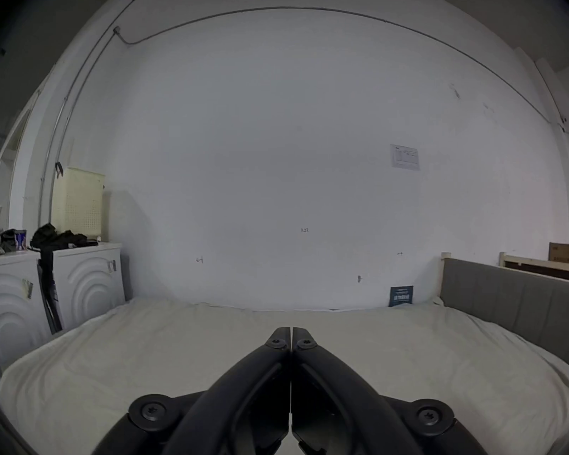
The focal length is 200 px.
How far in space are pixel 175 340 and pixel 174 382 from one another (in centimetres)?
26.2

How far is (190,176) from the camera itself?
119.6cm

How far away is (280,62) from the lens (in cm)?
117.7

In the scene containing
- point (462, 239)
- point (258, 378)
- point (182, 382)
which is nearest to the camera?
point (258, 378)

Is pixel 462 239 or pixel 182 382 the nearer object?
pixel 182 382

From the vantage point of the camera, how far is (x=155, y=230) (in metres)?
1.203

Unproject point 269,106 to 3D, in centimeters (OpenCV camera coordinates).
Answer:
(-10.2, -79.3, 117.8)

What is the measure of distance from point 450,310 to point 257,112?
1695 millimetres

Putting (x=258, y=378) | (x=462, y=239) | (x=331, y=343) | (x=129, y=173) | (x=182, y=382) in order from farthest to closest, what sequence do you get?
(x=129, y=173)
(x=462, y=239)
(x=331, y=343)
(x=182, y=382)
(x=258, y=378)

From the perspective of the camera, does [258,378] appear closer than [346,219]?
Yes

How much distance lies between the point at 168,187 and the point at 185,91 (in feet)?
2.531

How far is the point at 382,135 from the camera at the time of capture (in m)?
1.145

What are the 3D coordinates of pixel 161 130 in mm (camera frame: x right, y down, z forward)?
(-912, -724, 1217)

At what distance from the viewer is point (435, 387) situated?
1.130ft

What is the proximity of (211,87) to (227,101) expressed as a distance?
0.215 m

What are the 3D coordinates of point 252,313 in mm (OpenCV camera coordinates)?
(-177, 457, 1006)

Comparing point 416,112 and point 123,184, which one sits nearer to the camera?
point 416,112

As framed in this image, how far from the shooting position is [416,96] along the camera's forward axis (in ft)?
3.722

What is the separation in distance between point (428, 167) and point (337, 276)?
98.6 cm

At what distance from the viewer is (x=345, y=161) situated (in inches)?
45.40

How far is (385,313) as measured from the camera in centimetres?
97.0

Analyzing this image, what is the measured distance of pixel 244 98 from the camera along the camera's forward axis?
3.892 ft

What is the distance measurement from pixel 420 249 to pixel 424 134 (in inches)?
32.81
